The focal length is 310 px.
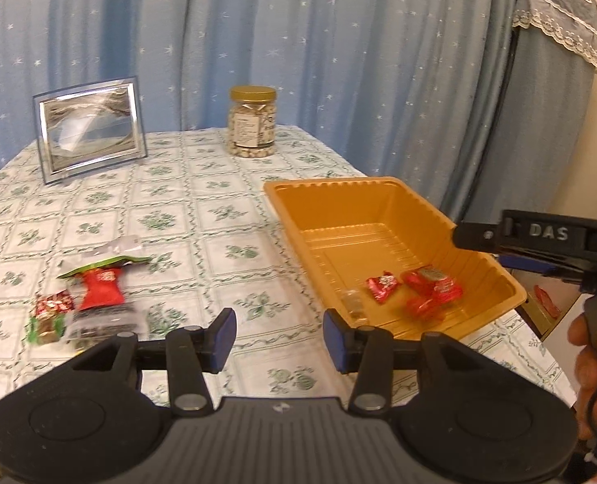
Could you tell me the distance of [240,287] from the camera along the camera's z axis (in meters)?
0.316

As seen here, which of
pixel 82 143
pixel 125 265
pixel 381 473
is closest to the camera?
pixel 381 473

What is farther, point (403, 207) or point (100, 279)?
point (403, 207)

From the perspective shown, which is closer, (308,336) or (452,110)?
(308,336)

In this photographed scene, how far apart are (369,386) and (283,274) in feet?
0.908

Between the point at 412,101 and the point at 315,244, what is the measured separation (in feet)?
3.137

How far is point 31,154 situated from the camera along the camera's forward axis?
515mm

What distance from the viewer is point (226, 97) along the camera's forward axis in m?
0.796

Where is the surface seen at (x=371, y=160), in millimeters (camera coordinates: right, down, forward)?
(261, -288, 1033)

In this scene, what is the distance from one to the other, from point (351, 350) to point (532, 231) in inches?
4.65

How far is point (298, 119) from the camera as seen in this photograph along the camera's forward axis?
2.859 ft

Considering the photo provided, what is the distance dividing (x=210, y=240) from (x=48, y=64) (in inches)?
28.08

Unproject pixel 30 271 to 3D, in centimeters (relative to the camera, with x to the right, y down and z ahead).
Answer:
(-33.0, 3.8, 26.9)

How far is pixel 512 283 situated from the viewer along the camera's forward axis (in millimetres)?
268

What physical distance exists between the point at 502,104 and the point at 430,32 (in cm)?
43.4

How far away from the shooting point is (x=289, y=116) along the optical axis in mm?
848

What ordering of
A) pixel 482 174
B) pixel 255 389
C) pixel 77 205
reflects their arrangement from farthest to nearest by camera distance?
pixel 482 174 → pixel 77 205 → pixel 255 389

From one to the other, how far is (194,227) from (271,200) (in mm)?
120

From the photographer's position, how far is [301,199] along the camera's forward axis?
398 millimetres

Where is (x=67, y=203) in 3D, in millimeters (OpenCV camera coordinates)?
(-364, -62, 383)

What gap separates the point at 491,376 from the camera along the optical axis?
0.208ft

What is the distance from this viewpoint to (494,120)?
1061 mm

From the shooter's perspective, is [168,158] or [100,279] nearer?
[100,279]
